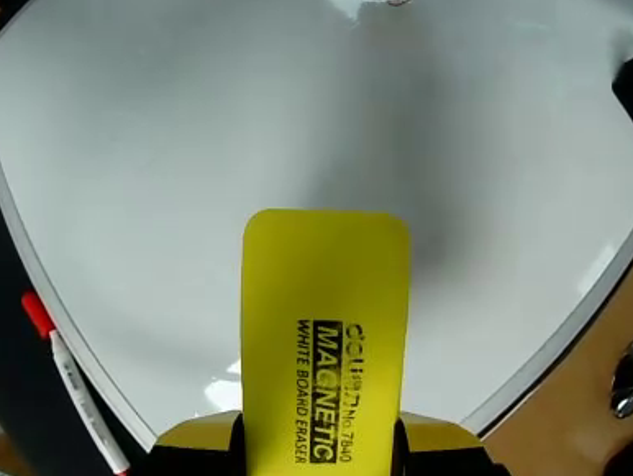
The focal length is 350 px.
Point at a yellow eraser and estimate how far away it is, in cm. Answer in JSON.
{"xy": [322, 271], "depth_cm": 9.1}
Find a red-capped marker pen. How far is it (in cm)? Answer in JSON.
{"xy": [107, 447], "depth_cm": 19.3}
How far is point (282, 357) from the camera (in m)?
0.089
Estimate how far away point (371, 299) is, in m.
0.092
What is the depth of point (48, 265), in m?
0.196
